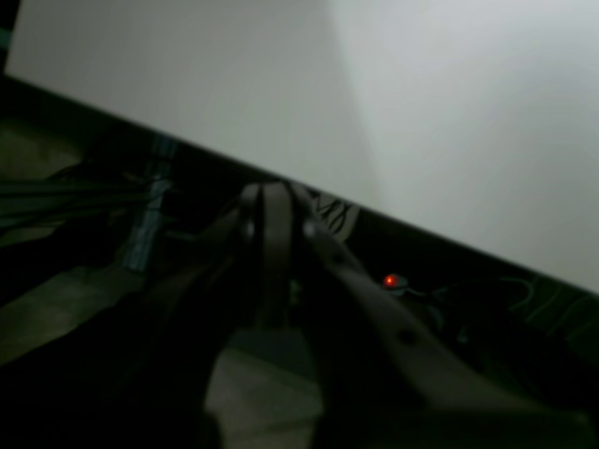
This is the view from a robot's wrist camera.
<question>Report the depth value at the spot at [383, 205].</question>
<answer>13.7 cm</answer>
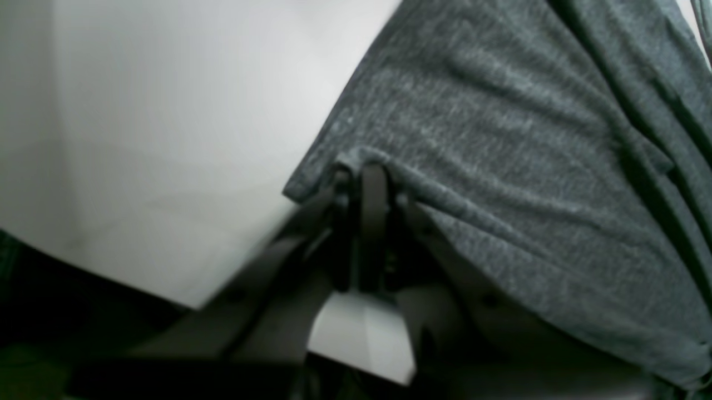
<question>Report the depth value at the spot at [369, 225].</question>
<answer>10.0 cm</answer>
